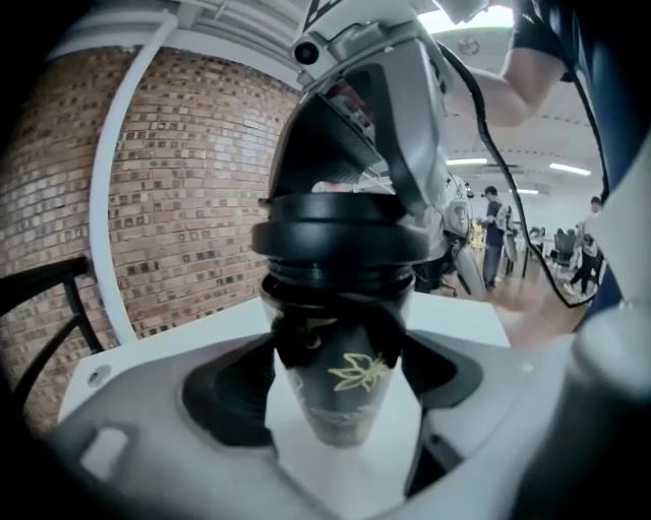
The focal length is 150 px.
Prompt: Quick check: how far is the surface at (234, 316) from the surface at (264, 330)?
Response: It's about 106 mm.

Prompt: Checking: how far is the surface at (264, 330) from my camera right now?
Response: Depth: 292 mm.

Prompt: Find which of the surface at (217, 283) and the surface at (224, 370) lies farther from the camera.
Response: Farther: the surface at (217, 283)

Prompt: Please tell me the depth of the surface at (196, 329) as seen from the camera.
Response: It's about 263 mm away.

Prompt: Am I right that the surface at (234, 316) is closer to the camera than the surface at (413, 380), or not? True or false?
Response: False

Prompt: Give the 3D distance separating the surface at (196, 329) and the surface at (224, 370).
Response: About 333 mm.

